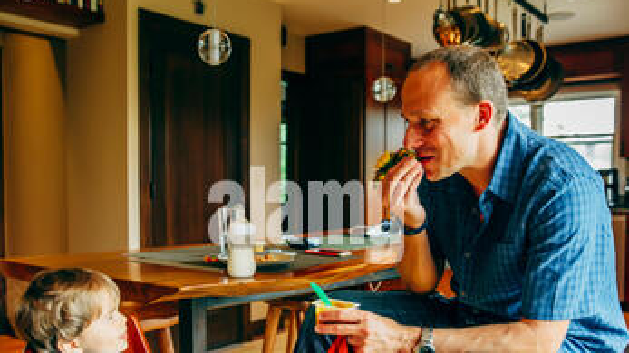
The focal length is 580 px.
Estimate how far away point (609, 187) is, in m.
5.820
